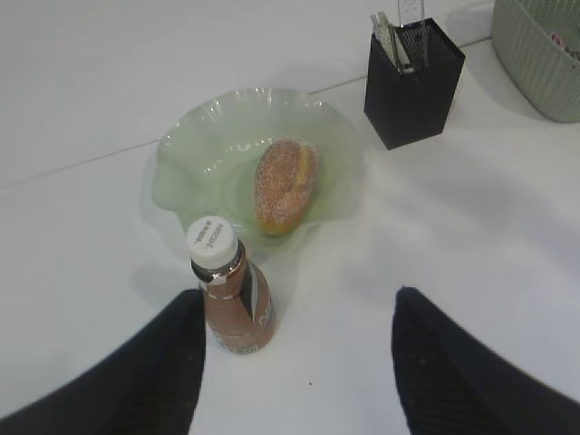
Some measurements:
Input: How far apart are the pen holder @ (412, 87) and the coffee @ (228, 289) in real space, point to point (inches)?
Output: 11.2
Input: Please give distance of the basket @ (535, 54) from the bread @ (285, 184). Use inches.
Output: 12.8
Input: What's the physical length of the bread (inches)?
Output: 3.8
Input: Grasp planning: width of the bread (inches)?
Output: 2.4
Input: Which sits further from the lens, the coffee or the plate?
Output: plate
